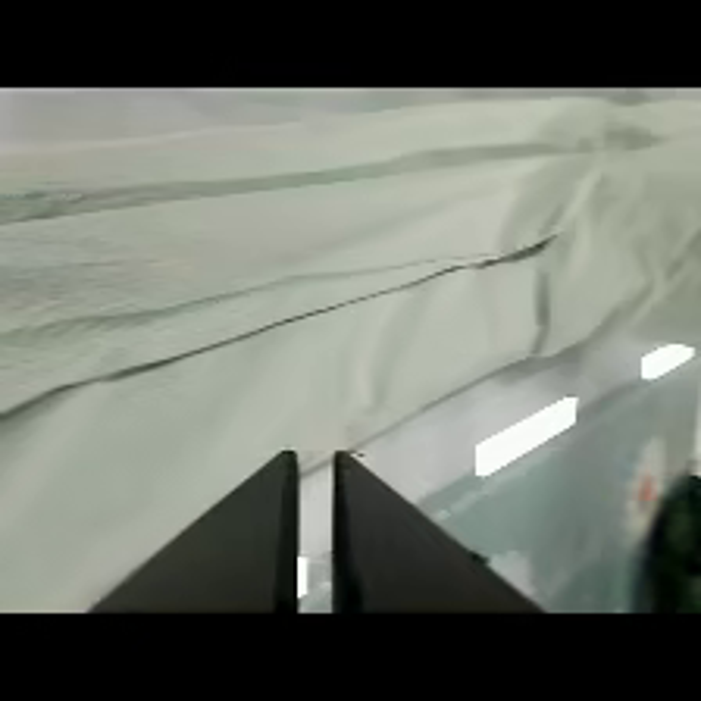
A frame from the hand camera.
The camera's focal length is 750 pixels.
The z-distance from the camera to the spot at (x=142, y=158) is 9.7 inches.
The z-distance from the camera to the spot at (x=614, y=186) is 22.3 inches.
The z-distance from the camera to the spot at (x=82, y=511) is 9.7 inches.
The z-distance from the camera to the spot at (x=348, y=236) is 13.1 inches.
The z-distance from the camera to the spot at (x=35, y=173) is 8.6 inches.
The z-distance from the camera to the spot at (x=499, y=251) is 17.5 inches.
